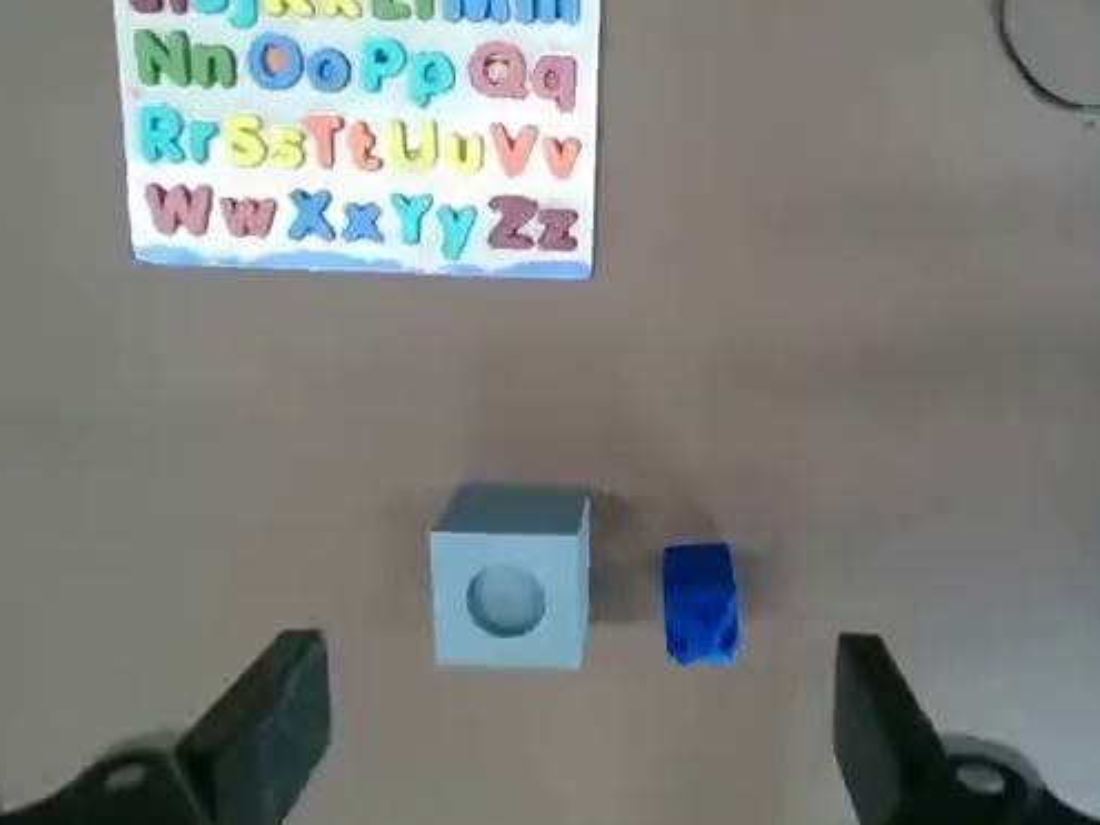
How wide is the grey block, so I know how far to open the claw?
Just about 3.7 in.
